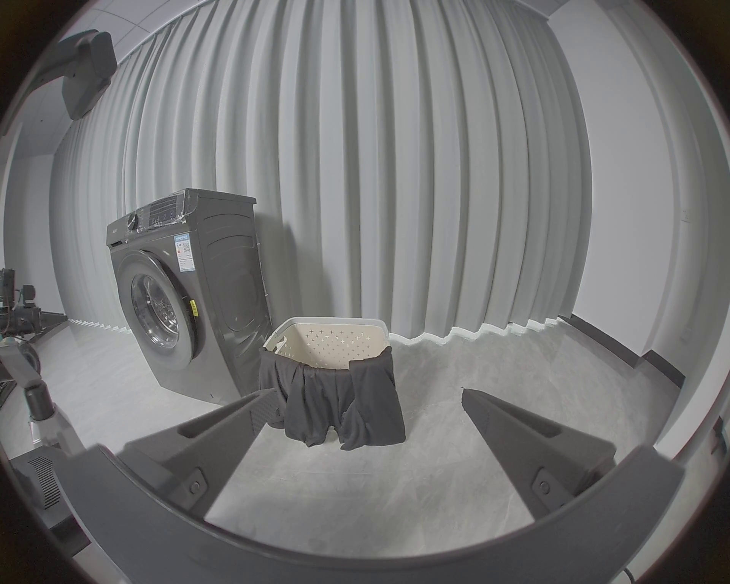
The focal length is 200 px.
Q1. Range to the spot at 481,235? (in cm) Spell it out.
A1. one hundred centimetres

Q2. From where this photo was taken, how far away is the spot at 382,297? (in cm) Spell it out.
A2. one hundred eight centimetres

Q3. how about the spot at 335,142, is it farther than 200 centimetres from the camera
A3. no

Q4. Checking: how far is the spot at 473,350 from my camera right now? (in cm) Spell it out.
A4. one hundred five centimetres

